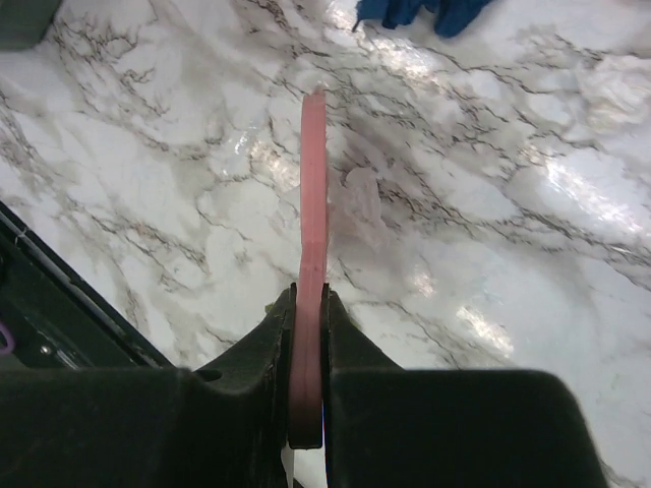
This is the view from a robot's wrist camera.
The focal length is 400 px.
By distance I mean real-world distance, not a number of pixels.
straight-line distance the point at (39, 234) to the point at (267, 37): 0.309 meters
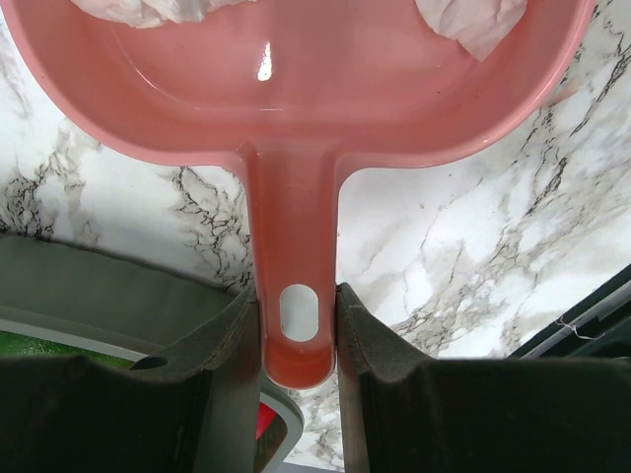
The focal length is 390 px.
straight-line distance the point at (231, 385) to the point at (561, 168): 0.153 meters
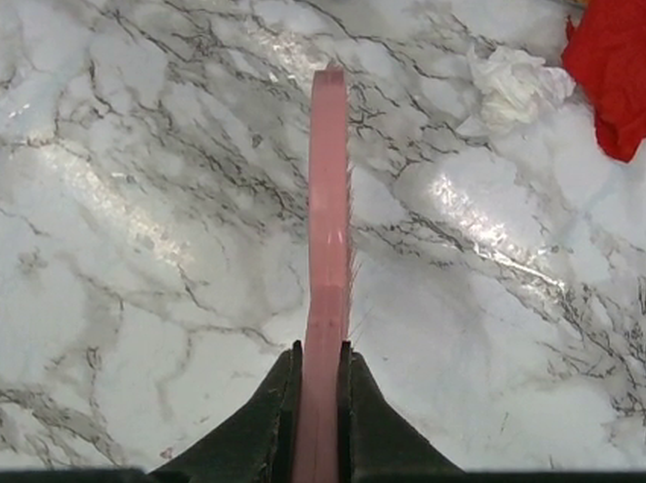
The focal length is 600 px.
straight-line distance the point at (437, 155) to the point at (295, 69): 0.084 meters
